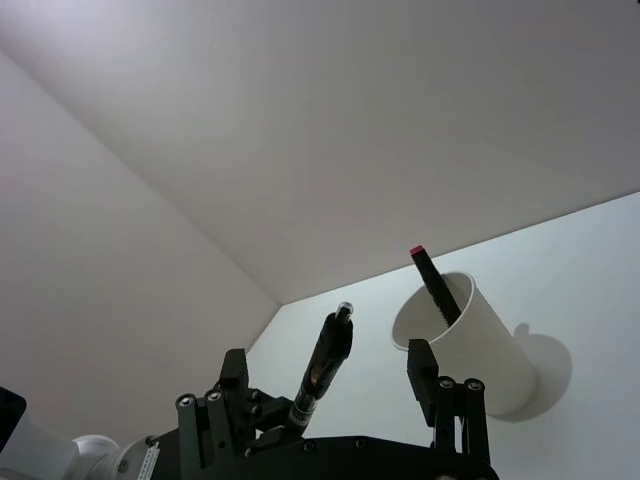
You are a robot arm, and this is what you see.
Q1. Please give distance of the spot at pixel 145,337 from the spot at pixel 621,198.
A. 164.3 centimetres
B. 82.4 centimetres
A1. B

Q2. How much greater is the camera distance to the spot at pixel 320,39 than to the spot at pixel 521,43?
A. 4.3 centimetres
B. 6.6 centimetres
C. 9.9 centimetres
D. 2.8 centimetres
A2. C

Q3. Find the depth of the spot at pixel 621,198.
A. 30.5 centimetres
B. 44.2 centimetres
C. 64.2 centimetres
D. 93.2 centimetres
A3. B

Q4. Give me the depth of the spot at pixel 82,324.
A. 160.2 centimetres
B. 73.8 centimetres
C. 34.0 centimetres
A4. B

